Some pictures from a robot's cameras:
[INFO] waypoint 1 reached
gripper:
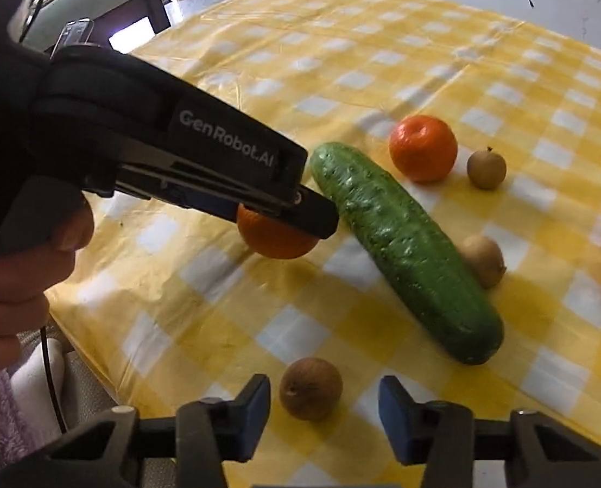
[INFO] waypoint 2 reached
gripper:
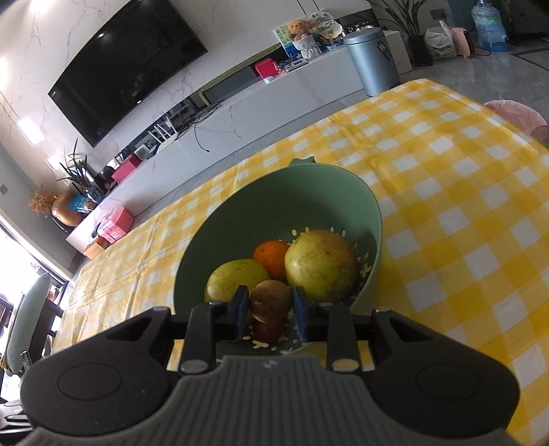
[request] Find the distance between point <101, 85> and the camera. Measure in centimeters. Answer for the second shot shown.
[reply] That's 134.0 cm.
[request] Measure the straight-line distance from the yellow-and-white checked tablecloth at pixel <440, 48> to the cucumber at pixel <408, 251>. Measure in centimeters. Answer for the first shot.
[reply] Roughly 30.2 cm.
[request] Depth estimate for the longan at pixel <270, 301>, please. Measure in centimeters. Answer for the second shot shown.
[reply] Somewhere near 11.9 cm.
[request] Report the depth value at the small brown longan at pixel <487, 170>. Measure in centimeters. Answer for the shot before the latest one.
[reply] 22.9 cm.
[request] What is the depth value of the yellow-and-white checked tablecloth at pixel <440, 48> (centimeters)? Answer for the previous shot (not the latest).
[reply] The camera is 37.4 cm from the yellow-and-white checked tablecloth at pixel <440, 48>.
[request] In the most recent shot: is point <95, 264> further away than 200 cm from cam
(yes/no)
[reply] no
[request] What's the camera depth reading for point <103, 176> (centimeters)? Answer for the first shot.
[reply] Close to 12.2 cm.
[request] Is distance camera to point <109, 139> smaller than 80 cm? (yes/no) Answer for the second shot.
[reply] no
